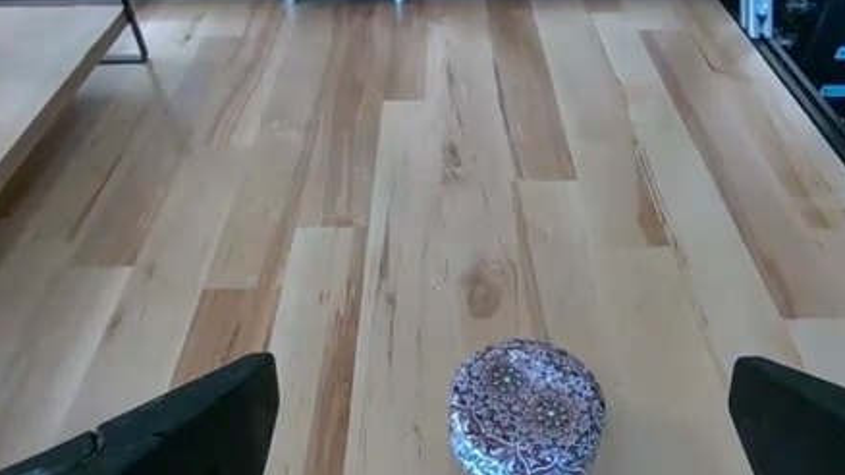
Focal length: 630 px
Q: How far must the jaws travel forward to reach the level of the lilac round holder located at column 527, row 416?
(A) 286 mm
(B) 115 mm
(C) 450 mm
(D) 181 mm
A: B
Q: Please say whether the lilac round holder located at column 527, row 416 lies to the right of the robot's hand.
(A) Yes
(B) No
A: A
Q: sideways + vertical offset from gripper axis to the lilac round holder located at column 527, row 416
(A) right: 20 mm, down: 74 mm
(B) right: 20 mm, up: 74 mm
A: A
